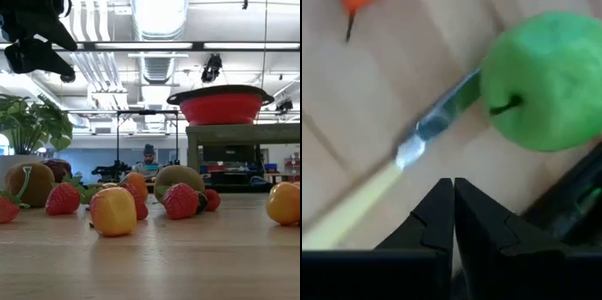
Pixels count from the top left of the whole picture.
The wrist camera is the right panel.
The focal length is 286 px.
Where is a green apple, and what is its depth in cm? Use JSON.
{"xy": [557, 79], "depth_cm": 13.1}
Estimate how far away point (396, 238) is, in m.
0.063
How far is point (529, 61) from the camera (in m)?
0.134
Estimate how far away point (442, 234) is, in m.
0.065
